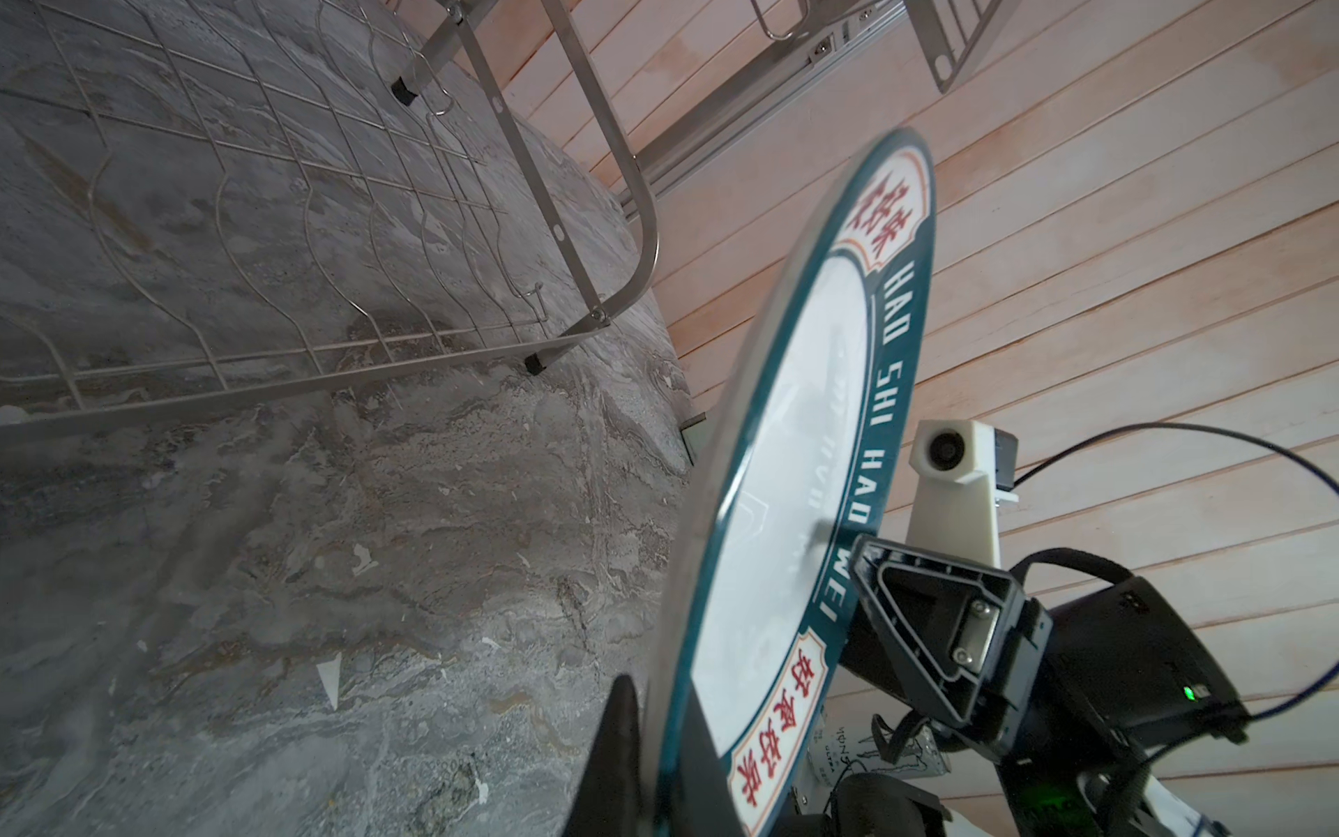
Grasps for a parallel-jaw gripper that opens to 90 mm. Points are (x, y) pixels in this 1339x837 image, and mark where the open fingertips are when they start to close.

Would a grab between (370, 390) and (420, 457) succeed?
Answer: No

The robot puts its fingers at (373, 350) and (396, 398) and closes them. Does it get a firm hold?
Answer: Yes

